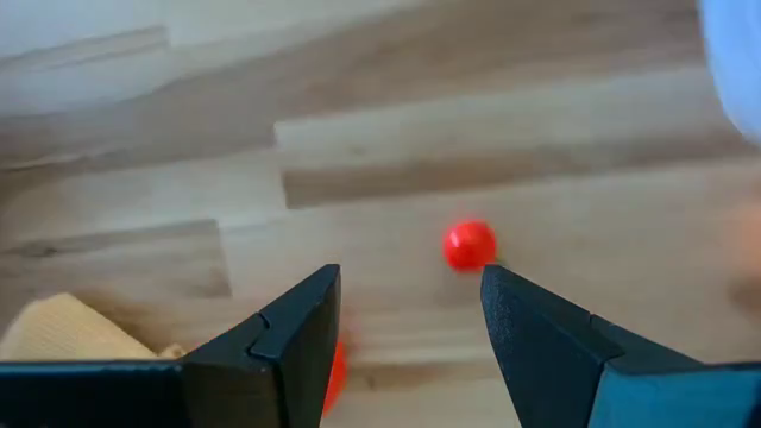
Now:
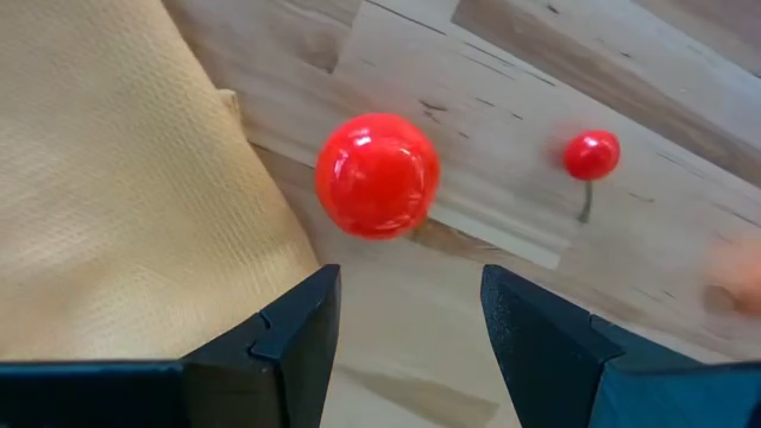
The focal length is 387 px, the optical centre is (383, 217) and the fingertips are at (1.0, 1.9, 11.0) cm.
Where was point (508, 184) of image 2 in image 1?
[421, 304]
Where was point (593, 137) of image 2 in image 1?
[456, 232]
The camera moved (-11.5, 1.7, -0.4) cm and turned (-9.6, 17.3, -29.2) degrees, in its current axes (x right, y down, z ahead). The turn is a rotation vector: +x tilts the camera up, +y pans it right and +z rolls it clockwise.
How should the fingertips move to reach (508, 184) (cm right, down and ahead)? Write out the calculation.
Match in image 1: (421, 304)
Lens distortion: small
Corrected for the turn = (421, 304) rotated by (9.6, -17.3, 29.2) degrees = (276, 219)
Shift in x = 276 - 508 = -232 px
Pixels from centre = 276 - 383 = -107 px
Depth = (focal length * move right - pixels from centre * move ahead) / shift = (387 * (-11.5) - (-107) * (-0.4)) / (-232) = (-4450.5 - 42.8) / (-232) = -4493.3 / (-232) = 19.4 cm
Right of the camera = (x - centre x) * depth / focal length = (508 - 383) * 19.4 / 387 = 6.3 cm
Down from the camera = (y - centre y) * depth / focal length = (184 - 217) * 19.4 / 387 = -1.7 cm
Offset = (right, down, depth) - fingertips = (6.3, -1.7, 19.4) - (1.0, 1.9, 11.0) = (5.3, -3.6, 8.4) cm
Between the fingers? no
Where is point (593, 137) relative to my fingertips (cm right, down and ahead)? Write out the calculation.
Match in image 1: (456, 232)
Lens distortion: small
Corrected for the turn = (456, 232) rotated by (9.6, -17.3, 29.2) degrees = (343, 174)
Shift in x = 343 - 593 = -250 px
Pixels from centre = 343 - 383 = -40 px
Depth = (focal length * move right - pixels from centre * move ahead) / shift = (387 * (-11.5) - (-40) * (-0.4)) / (-250) = (-4450.5 - 16) / (-250) = -4466.5 / (-250) = 17.9 cm
Right of the camera = (x - centre x) * depth / focal length = (593 - 383) * 17.9 / 387 = 9.7 cm
Down from the camera = (y - centre y) * depth / focal length = (137 - 217) * 17.9 / 387 = -3.7 cm
Offset = (right, down, depth) - fingertips = (9.7, -3.7, 17.9) - (1.0, 1.9, 11.0) = (8.7, -5.6, 6.9) cm
Between the fingers? no
